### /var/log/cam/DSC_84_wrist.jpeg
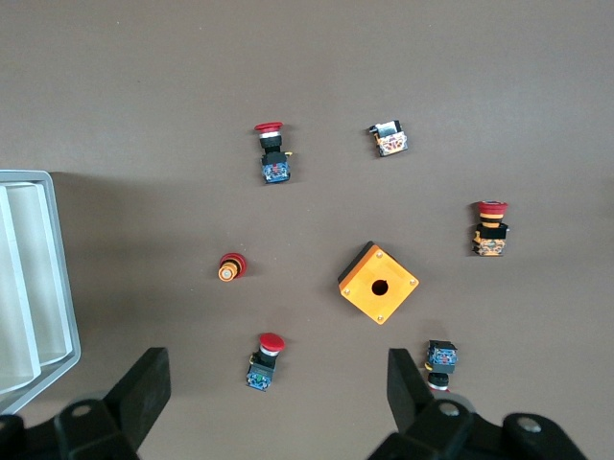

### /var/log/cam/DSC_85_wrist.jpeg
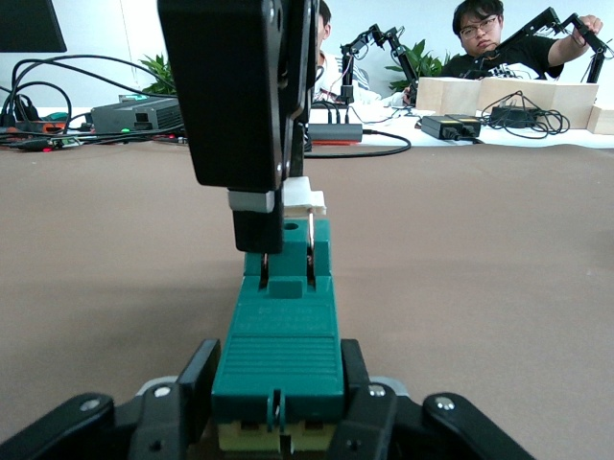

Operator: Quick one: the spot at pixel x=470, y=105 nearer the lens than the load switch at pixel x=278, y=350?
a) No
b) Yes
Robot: a)
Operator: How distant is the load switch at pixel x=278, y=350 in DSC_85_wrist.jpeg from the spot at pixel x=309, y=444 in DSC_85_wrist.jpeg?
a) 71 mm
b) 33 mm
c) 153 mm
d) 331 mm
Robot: b)
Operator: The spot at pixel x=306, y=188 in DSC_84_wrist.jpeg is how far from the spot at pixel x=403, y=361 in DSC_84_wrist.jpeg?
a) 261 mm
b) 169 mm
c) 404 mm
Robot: c)
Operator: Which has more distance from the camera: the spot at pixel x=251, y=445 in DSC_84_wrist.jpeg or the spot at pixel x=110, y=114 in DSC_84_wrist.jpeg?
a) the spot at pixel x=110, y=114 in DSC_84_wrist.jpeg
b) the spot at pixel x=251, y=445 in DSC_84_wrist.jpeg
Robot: b)
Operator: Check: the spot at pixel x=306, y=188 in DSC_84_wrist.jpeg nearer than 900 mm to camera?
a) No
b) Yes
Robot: b)
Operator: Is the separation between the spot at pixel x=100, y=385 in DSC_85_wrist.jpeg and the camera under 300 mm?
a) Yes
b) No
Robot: a)
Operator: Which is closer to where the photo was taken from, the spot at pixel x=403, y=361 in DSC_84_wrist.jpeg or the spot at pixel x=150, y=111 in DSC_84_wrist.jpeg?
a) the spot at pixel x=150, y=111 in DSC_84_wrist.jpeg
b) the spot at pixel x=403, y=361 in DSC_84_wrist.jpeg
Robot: b)
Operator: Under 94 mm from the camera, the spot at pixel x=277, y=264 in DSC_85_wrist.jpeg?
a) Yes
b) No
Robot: b)
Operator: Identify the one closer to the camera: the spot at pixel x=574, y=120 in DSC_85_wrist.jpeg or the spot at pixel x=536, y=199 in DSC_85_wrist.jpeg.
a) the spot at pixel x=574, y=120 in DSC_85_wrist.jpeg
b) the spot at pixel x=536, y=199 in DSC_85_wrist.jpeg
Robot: b)
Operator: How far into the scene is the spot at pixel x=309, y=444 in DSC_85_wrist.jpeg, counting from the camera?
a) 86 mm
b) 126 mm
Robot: b)
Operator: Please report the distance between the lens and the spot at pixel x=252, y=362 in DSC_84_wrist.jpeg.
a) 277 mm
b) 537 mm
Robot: b)
